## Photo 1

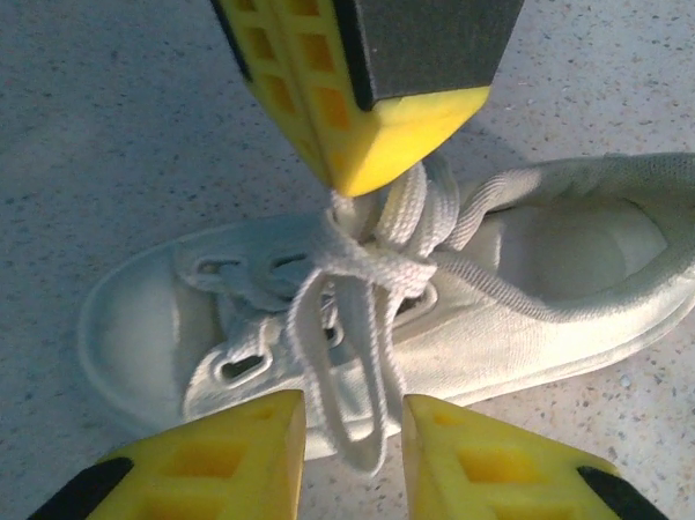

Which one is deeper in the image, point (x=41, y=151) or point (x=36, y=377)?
Point (x=41, y=151), I'd say.

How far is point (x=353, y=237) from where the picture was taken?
Looks like 11.5 centimeters.

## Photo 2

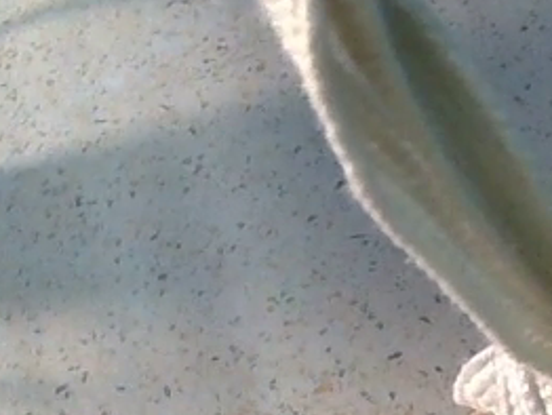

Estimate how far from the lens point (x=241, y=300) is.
Somewhere near 28.8 centimeters.

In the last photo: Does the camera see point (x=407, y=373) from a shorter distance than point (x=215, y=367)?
yep

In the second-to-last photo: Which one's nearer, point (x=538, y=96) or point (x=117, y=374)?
That's point (x=117, y=374).

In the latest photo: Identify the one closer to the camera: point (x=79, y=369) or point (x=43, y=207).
Point (x=79, y=369), I think.

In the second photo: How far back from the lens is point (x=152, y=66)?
Estimated at 38.9 centimeters.

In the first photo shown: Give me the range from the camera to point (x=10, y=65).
The camera is 28.2 centimeters from point (x=10, y=65).

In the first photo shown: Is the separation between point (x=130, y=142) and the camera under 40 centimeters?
yep

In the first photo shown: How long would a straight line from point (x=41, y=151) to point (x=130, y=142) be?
Roughly 5.4 centimeters.

